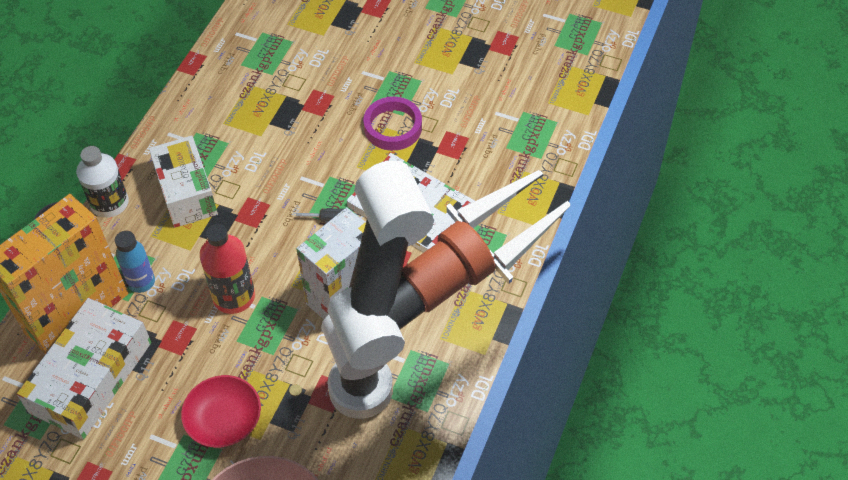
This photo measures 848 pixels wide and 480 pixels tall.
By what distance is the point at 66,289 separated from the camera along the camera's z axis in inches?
67.43

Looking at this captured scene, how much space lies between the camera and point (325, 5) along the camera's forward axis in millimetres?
2180

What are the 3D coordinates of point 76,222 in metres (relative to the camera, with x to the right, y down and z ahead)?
(-0.484, -0.024, 1.662)

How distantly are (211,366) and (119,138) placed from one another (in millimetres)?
1565

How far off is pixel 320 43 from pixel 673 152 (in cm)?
131.7

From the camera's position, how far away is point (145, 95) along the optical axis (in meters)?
3.263

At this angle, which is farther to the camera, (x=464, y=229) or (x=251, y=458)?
(x=251, y=458)

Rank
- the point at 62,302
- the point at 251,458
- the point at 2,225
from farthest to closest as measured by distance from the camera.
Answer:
the point at 2,225 > the point at 62,302 > the point at 251,458

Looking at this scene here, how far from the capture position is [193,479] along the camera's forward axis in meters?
1.670

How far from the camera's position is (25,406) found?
1707mm

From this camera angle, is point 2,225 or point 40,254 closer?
point 40,254

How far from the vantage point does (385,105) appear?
202.4cm

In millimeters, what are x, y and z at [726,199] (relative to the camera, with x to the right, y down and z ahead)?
(773, -103, 3048)

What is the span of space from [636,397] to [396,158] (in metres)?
1.068

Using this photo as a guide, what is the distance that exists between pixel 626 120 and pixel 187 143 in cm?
69.6

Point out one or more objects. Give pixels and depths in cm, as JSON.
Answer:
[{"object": "box", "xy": [85, 368], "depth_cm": 169.7}]

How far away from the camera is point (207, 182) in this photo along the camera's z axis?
187.4 centimetres

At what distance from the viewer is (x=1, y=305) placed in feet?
9.498
